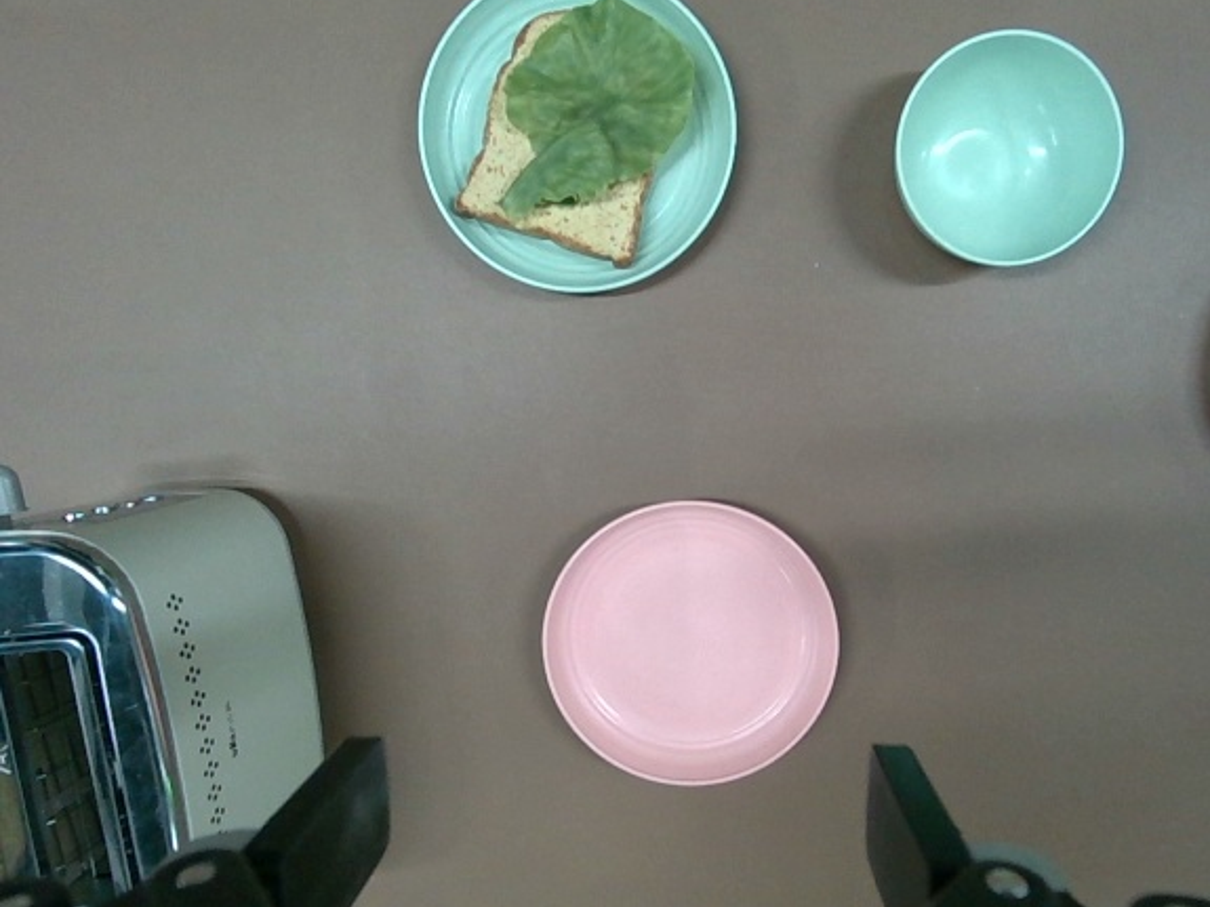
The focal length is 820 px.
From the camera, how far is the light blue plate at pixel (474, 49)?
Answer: Roughly 512 mm from the viewpoint.
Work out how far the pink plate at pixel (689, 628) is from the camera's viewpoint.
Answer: It's 567 mm away.
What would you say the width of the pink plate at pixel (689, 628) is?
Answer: Just about 200 mm.
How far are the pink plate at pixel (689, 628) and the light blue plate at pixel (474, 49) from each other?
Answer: About 403 mm.
